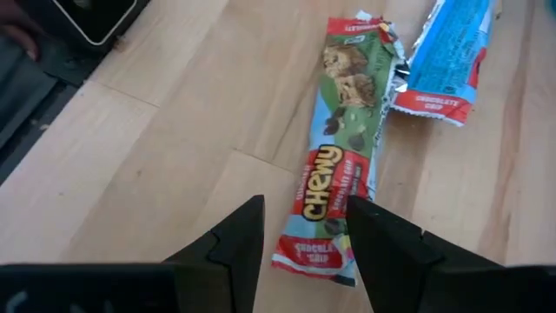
[request] Turn the picture a full 360 degrees. Is the light blue bar at [452, 52] now to the left or right of the red-and-green granola bar at [341, 161]?
[a] left [b] right
[reply] [b]
[request] In this photo, which edge of the light blue bar at [452, 52] faces toward the red-and-green granola bar at [341, 161]: right or left?
[a] right [b] left
[reply] [b]
